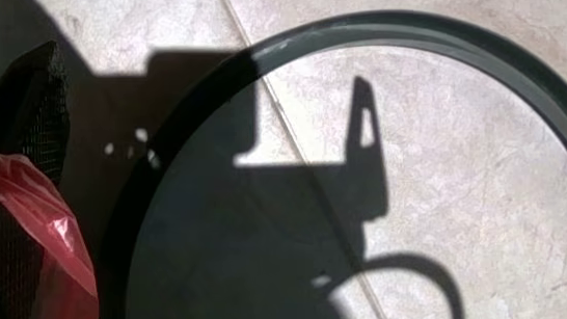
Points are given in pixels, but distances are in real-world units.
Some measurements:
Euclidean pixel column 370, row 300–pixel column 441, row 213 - 51 mm
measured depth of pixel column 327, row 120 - 301 mm
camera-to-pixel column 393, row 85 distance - 305 mm
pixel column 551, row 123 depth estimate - 318 mm
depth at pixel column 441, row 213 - 313 mm
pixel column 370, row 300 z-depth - 310 mm
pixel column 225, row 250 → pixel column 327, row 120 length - 73 mm
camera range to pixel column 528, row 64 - 310 mm
